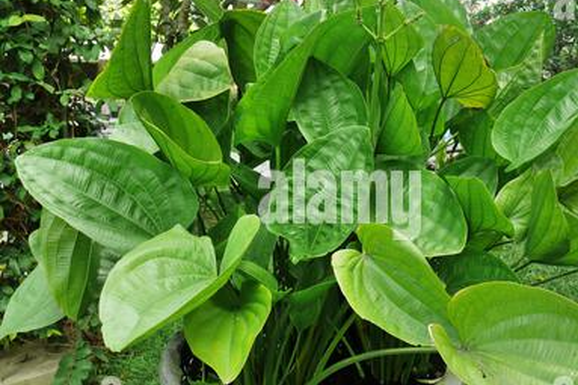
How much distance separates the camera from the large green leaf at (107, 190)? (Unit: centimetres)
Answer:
Approximately 139.7 centimetres.
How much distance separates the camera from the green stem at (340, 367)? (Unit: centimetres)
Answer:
Approximately 149.4 centimetres.
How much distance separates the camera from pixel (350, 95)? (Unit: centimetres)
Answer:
Approximately 149.4 centimetres.
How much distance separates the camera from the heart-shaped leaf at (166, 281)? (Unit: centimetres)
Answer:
Approximately 126.2 centimetres.
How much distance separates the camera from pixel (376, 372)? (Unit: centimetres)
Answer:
Approximately 176.3 centimetres.
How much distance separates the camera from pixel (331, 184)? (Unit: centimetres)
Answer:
Approximately 138.6 centimetres.
